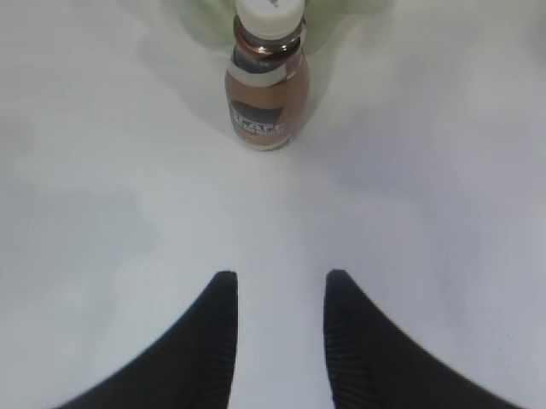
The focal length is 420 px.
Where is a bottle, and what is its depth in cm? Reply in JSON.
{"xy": [268, 70], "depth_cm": 23.4}
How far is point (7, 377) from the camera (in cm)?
30.9
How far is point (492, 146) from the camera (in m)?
0.354
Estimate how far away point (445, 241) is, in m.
0.337
